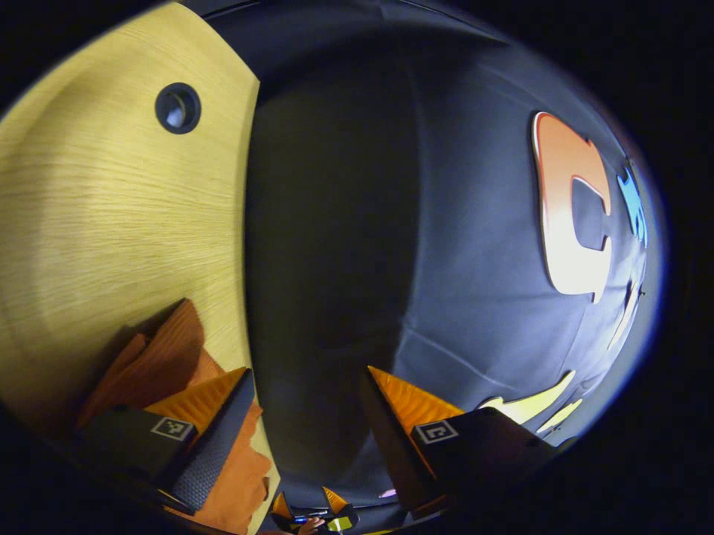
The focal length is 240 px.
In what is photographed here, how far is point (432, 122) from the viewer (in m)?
0.12

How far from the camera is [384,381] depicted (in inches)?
4.52

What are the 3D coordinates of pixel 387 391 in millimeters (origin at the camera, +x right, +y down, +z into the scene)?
(18, 70, 104)

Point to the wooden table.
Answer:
(85, 223)

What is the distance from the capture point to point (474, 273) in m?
0.14

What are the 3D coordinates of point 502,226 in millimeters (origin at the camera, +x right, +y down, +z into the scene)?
(96, -30, 133)

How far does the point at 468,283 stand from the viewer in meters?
0.14

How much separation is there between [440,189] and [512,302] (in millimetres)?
105

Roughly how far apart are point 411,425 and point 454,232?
0.12m

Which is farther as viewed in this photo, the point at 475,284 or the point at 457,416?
the point at 475,284

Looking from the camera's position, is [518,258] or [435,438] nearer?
[435,438]

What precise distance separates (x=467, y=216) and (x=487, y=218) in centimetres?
1.6

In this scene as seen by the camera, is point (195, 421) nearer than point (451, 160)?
Yes

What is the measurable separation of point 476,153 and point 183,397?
222 mm

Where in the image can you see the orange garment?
(166, 357)

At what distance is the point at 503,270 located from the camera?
0.14 meters

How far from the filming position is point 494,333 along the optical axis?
15.2 centimetres

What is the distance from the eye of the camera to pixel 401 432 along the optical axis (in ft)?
0.23

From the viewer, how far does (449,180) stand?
125 mm

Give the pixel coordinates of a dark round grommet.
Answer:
(178, 108)
